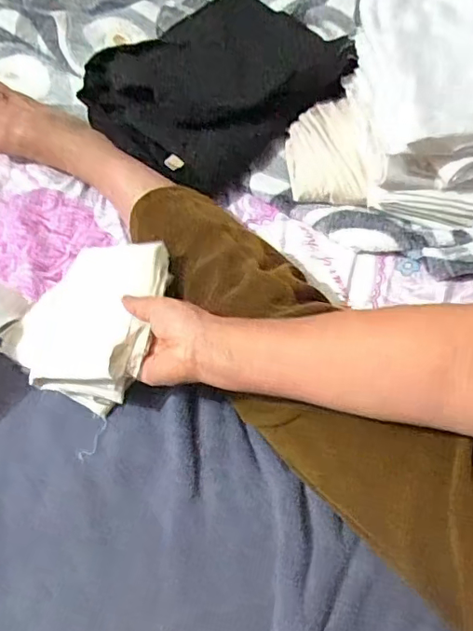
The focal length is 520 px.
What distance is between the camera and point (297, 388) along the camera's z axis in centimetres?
39.7

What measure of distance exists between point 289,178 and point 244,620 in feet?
1.65

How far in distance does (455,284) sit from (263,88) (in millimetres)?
339

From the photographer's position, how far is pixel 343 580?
0.44 meters

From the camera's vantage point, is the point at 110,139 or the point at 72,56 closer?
the point at 110,139

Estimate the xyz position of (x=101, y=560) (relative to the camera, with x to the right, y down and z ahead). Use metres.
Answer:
(-0.122, 0.222, 0.464)

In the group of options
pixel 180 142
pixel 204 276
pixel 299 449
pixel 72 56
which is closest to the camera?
pixel 299 449

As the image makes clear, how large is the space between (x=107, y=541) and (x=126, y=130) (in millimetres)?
490

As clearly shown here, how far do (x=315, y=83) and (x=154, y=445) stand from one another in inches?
18.78

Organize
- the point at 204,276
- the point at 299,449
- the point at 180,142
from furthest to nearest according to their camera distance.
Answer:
1. the point at 180,142
2. the point at 204,276
3. the point at 299,449

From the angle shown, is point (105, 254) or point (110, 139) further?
point (110, 139)

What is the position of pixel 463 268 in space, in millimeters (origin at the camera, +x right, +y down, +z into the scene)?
(256, -51, 583)

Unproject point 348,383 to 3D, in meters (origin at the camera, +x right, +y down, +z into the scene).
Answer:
(0.083, 0.051, 0.378)

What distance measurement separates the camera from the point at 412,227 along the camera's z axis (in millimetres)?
612

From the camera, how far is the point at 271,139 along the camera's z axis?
2.295ft

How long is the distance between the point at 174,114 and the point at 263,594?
1.825 feet

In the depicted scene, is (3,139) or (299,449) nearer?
(299,449)

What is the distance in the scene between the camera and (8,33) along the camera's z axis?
809 millimetres

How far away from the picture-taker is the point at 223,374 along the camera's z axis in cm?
43.2

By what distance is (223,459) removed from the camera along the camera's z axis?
0.51 metres

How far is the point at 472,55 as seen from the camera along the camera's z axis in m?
0.56

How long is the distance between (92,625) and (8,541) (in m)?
0.11

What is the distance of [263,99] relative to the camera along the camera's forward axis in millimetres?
690
